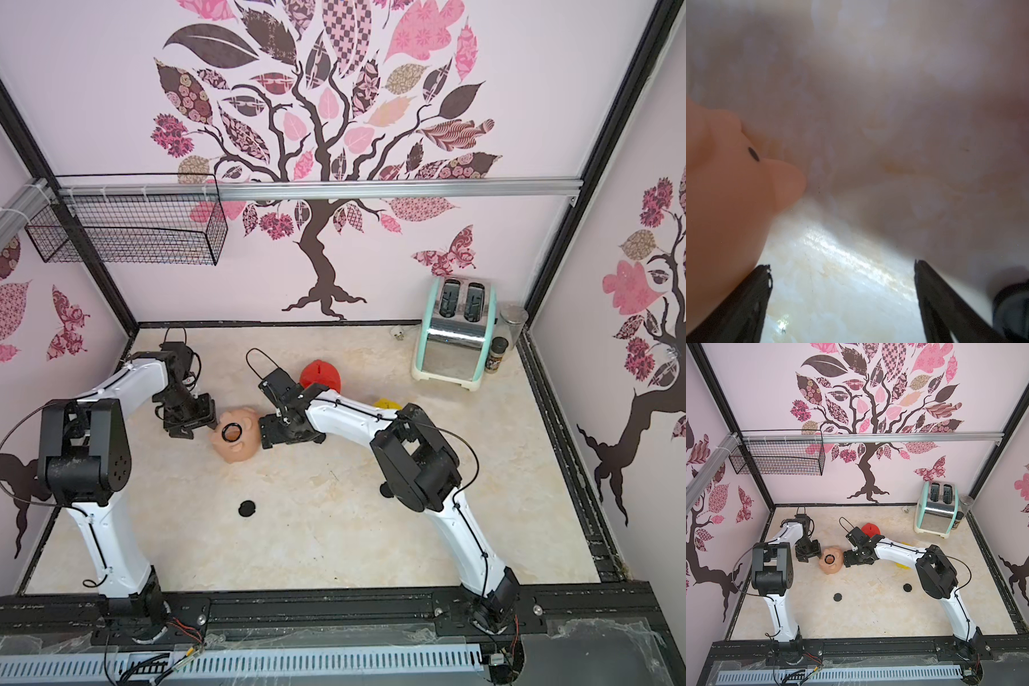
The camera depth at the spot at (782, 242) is thirteen centimetres.
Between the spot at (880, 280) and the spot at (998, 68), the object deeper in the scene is the spot at (880, 280).
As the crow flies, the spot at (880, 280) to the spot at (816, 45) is thirteen centimetres.
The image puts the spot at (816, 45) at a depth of eleven centimetres.
